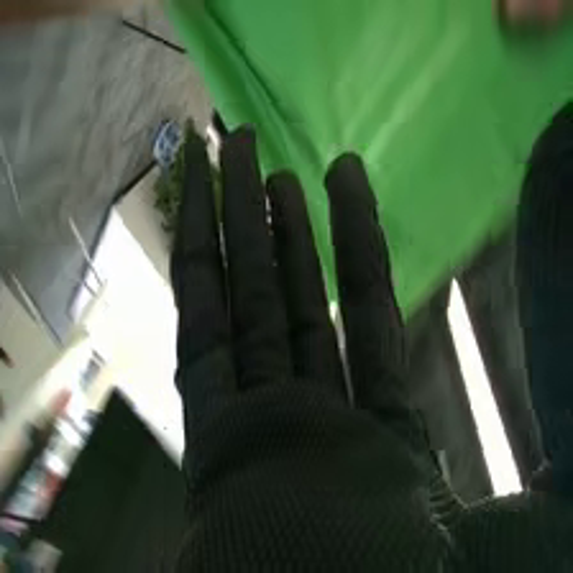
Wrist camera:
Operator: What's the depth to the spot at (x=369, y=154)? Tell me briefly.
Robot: Around 1.2 meters.
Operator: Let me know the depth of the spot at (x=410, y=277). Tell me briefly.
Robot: Looks like 1.4 meters.
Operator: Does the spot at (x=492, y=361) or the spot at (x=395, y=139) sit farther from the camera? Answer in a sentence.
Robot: That would be the spot at (x=492, y=361).
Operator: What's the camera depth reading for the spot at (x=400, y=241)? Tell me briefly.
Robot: 1.3 meters from the camera.
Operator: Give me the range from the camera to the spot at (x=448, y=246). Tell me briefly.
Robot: Roughly 1.3 meters from the viewpoint.
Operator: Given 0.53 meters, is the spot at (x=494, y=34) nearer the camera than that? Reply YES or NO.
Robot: NO
